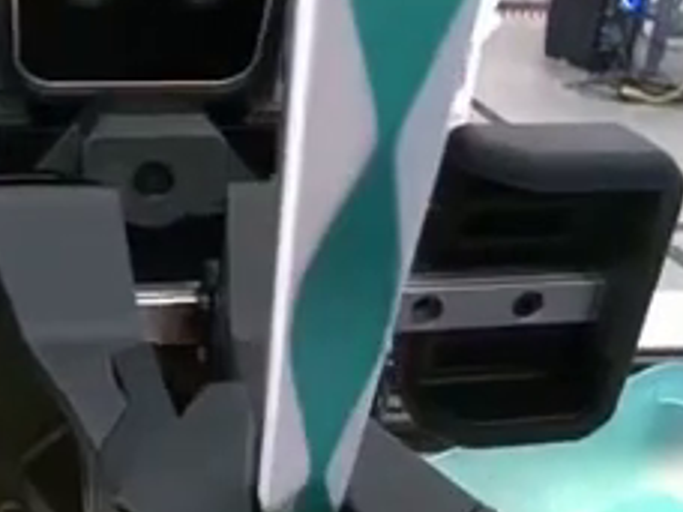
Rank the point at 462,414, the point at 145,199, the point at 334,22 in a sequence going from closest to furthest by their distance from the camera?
the point at 334,22
the point at 145,199
the point at 462,414

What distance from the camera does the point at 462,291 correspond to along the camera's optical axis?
18.1 centimetres

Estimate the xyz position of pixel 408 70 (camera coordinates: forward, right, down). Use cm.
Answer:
(5.8, 0.4, -1.1)

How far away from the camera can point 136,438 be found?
0.386ft

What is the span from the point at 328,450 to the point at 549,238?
122 mm

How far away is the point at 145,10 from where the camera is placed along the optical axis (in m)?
0.164

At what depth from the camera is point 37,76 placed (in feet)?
0.540

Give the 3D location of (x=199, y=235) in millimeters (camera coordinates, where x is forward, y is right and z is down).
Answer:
(171, -26, -4)

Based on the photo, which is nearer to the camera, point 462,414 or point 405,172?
point 405,172

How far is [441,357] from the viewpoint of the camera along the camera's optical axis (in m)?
0.195

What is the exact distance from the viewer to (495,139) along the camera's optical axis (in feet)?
0.577

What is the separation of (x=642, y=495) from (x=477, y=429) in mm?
329

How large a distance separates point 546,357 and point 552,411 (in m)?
0.011

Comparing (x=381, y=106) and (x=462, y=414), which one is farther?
(x=462, y=414)

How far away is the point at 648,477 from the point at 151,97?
395 millimetres

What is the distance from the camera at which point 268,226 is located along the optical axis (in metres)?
0.150

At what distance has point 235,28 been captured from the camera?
171 millimetres

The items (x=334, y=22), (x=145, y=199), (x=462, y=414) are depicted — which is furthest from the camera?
(x=462, y=414)

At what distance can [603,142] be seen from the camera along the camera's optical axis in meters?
0.184

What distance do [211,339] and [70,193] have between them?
38mm

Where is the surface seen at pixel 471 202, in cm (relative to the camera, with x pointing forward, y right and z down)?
(17.9, 2.2, -1.0)
